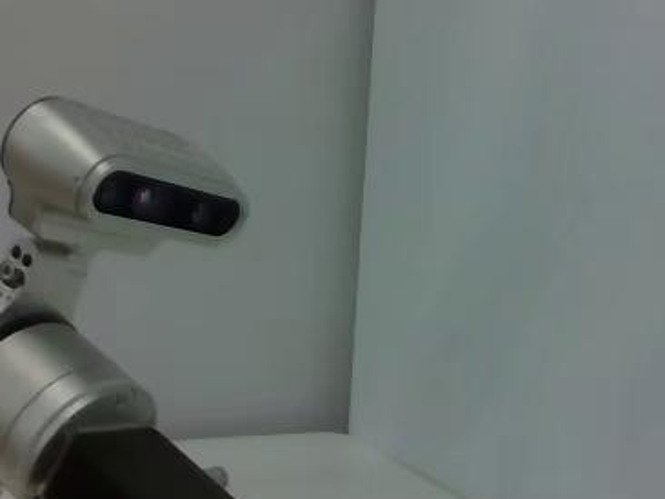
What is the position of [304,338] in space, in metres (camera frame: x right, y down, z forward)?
(-0.024, 0.075, 0.917)

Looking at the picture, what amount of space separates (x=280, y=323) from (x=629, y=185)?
0.348 m

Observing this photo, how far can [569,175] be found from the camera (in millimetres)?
698

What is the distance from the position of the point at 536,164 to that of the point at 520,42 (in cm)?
8.3

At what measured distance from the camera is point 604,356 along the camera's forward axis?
0.674 m

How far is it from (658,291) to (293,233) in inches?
13.61

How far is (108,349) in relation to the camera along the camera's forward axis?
2.768 ft

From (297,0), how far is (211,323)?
0.263 m

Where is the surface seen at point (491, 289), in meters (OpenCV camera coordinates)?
(0.111, 0.028, 0.765)

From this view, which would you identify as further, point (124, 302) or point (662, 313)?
point (124, 302)

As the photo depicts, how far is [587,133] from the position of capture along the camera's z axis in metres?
0.684

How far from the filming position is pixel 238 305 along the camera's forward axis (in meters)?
0.887

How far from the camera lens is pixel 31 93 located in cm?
79.2

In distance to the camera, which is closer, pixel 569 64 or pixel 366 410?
pixel 569 64

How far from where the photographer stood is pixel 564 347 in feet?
2.304

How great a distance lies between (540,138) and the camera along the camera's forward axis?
72.2cm

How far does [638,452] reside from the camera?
2.132 ft

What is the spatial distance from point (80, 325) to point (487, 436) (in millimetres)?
314

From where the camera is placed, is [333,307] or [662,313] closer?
[662,313]

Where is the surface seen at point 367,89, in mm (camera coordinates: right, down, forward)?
(29, -131, 908)

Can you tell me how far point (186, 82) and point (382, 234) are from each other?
193 millimetres
